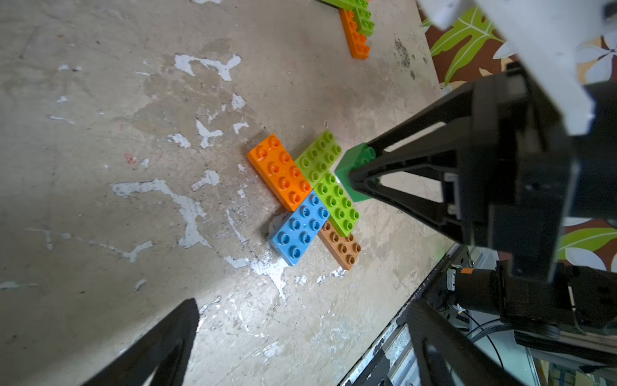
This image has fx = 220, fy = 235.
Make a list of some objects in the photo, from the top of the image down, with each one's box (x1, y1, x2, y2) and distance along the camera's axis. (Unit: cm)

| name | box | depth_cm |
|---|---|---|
| orange toy block | [339, 8, 370, 60] | 31.9 |
| orange toy block | [247, 134, 312, 212] | 19.2 |
| blue toy block | [268, 191, 330, 266] | 19.2 |
| orange toy block | [318, 221, 361, 271] | 23.8 |

